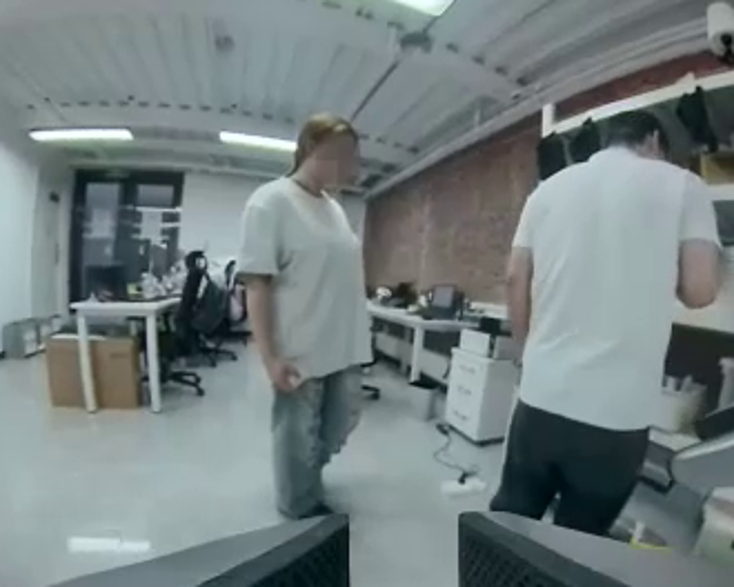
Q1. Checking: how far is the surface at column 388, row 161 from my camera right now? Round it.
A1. 432 centimeters

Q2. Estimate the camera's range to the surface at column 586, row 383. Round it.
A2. 59 centimeters

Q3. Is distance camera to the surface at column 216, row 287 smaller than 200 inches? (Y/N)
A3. Y

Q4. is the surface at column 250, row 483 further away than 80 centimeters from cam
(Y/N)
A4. Y

